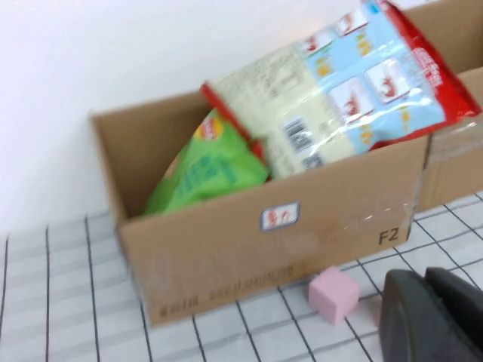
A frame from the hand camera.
[request] Estimate how far from the lens the pink cube is. I need it in mm. Roughly is fine. Number only.
[reply] 443
[request] In the real world, how wide is the pink cube, in mm? Roughly is fine. Number only.
[reply] 49
